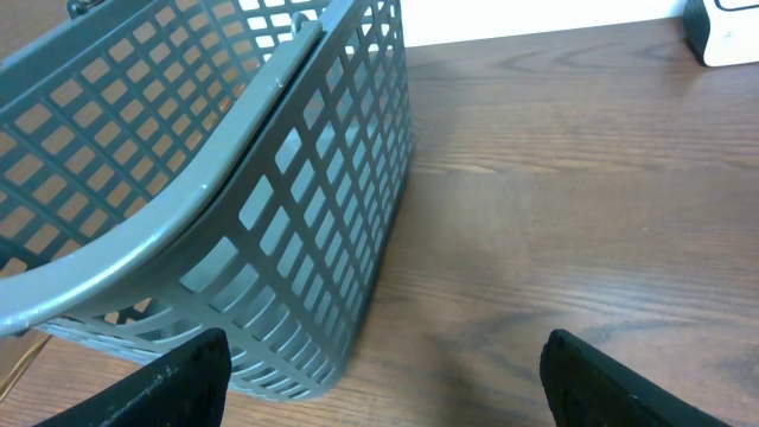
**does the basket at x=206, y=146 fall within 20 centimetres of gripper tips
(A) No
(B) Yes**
(B)

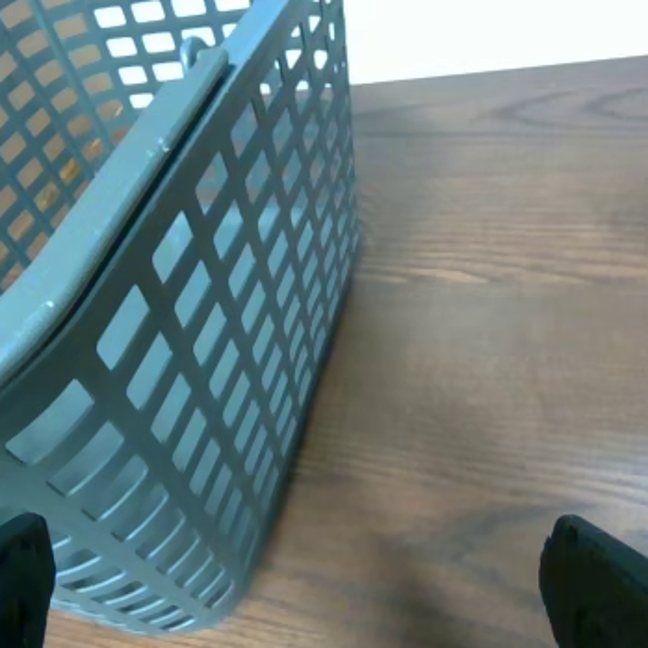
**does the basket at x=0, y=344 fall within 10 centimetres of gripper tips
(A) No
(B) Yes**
(B)

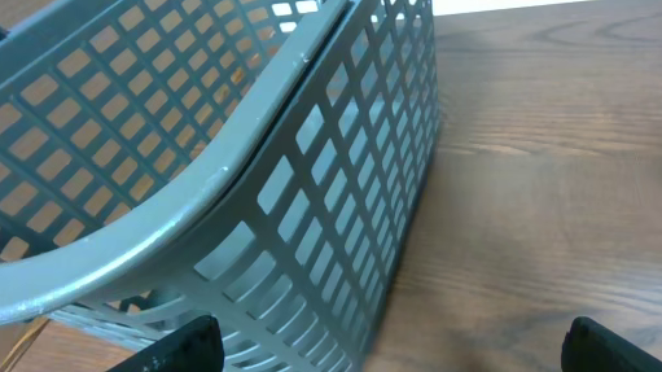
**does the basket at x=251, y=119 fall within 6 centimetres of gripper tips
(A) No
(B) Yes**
(A)

